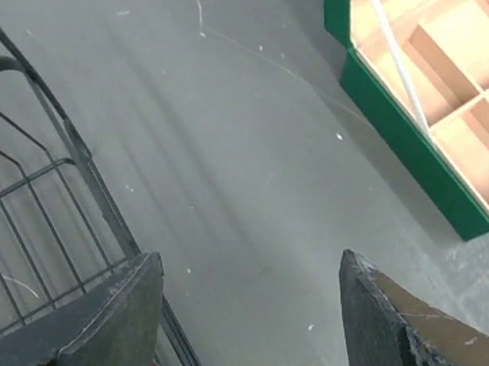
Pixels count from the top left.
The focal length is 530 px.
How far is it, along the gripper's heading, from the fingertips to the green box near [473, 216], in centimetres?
16.0
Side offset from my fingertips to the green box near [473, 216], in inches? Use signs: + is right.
6.5
